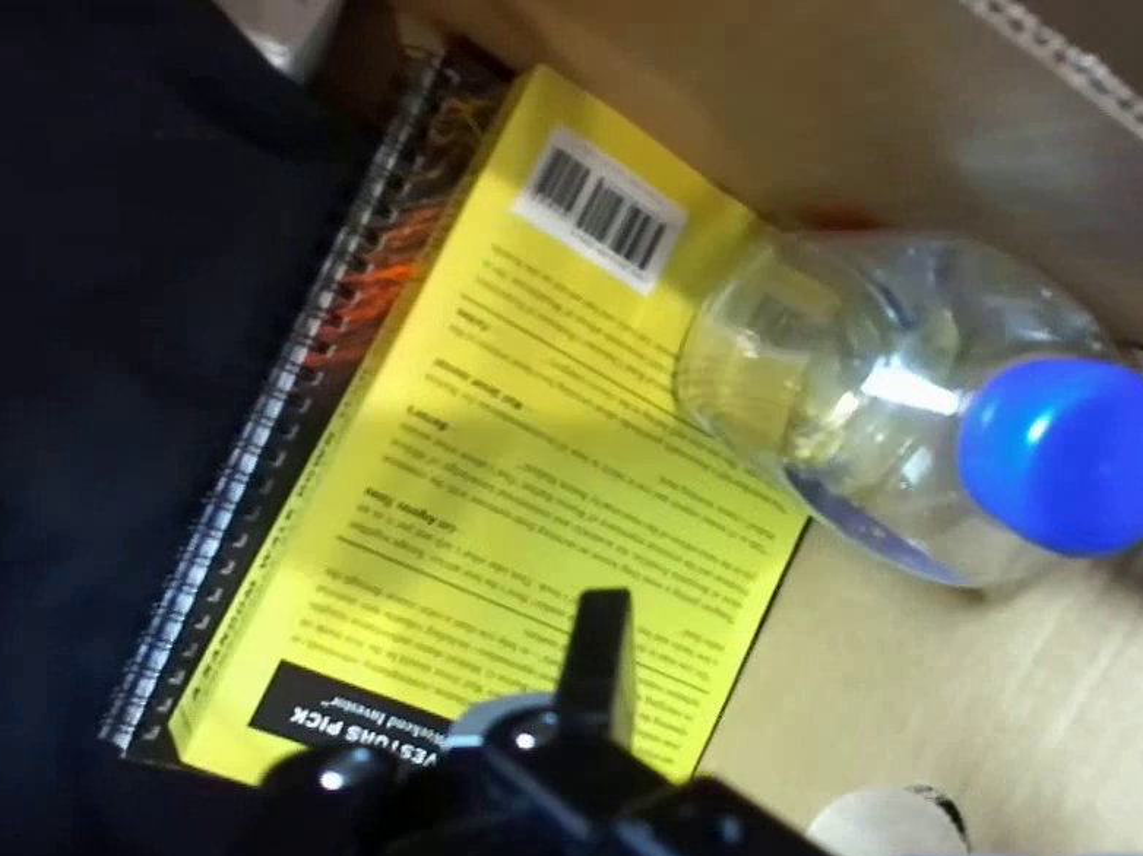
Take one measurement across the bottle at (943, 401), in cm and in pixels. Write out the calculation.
True size ≈ 6.8 cm
Endpoints: (841, 532), (1043, 276)
Size in pixels = √((1043 - 841)² + (532 - 276)²) = 326 px
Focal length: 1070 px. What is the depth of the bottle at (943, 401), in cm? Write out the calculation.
Depth = focal length · true size / size in pixels = 1070 · 6.8 / 326 = 22.3 cm
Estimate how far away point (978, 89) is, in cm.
15.7
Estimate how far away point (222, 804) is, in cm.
33.5
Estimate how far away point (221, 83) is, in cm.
30.3
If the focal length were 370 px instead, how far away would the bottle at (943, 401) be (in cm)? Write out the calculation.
Depth = focal length · true size / size in pixels = 370 · 6.8 / 326 = 7.7 cm
